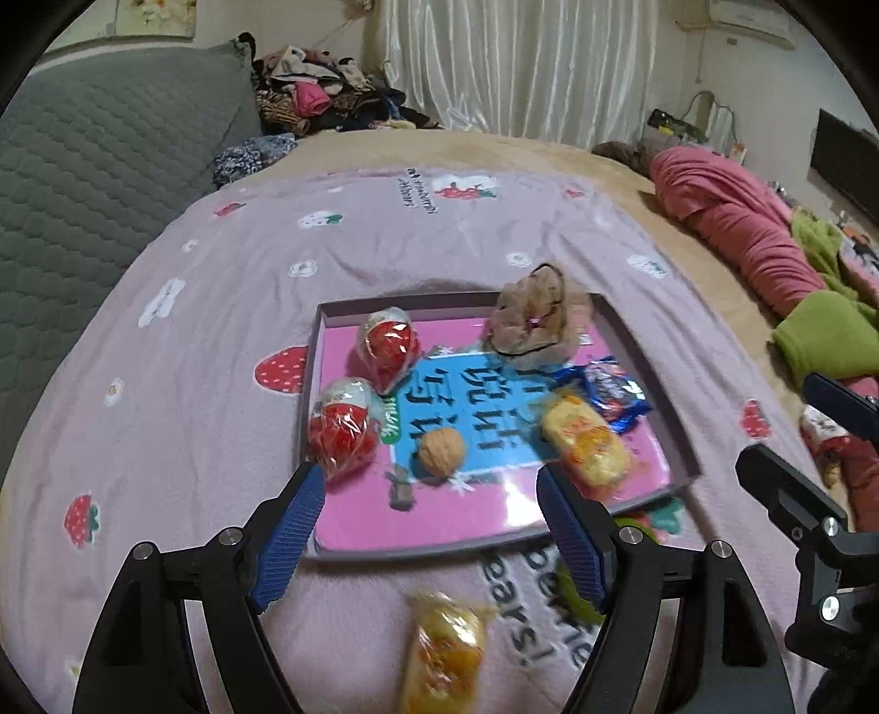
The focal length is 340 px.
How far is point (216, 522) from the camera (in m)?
0.194
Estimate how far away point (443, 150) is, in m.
0.878
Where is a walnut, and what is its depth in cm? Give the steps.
Location: (441, 447)
Endpoints: (424, 469), (459, 432)
Span in pixels = √((459 − 424)² + (469 − 432)²) = 51 px
Physical span ≈ 3.4 cm
Distance = focal length × physical span ÷ span in pixels = 340 × 3.4 ÷ 51 = 22.7 cm
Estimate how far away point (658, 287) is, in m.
0.414
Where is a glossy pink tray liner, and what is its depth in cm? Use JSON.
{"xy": [516, 496], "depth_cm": 22.9}
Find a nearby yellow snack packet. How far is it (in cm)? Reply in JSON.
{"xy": [441, 654], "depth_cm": 13.9}
